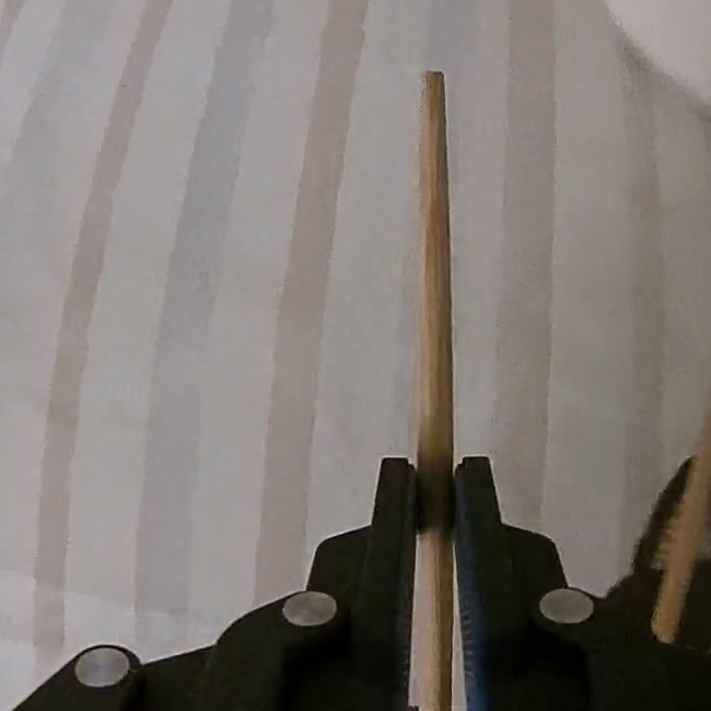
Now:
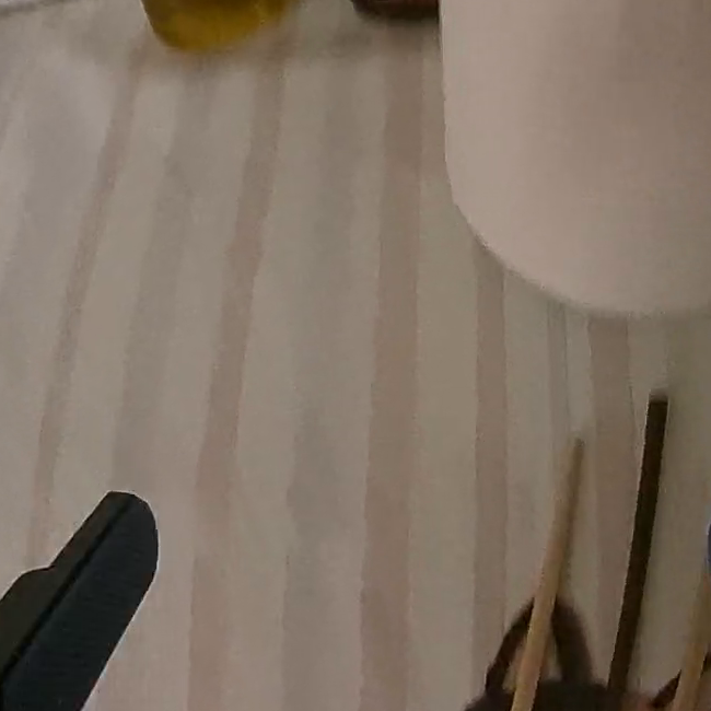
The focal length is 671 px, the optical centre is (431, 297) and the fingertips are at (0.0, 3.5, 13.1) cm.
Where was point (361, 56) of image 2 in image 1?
out of view
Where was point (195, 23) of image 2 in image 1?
out of view
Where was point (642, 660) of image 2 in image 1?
out of view
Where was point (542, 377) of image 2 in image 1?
[699, 197]
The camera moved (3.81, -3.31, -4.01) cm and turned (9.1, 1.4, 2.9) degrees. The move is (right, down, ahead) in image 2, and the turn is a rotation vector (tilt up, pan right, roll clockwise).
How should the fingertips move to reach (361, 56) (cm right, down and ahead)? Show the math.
Same point in image 1: out of view, so can't triangulate
Depth ≈ 30.4 cm
Right of the camera ≈ -3.4 cm
Down from the camera ≈ -11.5 cm
Offset = (right, down, depth) − fingertips = (-3.4, -11.5, 30.4) − (0.0, 3.5, 13.1) = (-3.4, -15.0, 17.3) cm
Between the fingers? no
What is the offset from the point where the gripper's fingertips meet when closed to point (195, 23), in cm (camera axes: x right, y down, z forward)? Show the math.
Same point in image 1: out of view, so can't triangulate
Depth ≈ 29.5 cm
Right of the camera ≈ -11.6 cm
Down from the camera ≈ -13.4 cm
Offset = (right, down, depth) − fingertips = (-11.6, -13.4, 29.5) − (0.0, 3.5, 13.1) = (-11.6, -16.9, 16.4) cm
Between the fingers? no
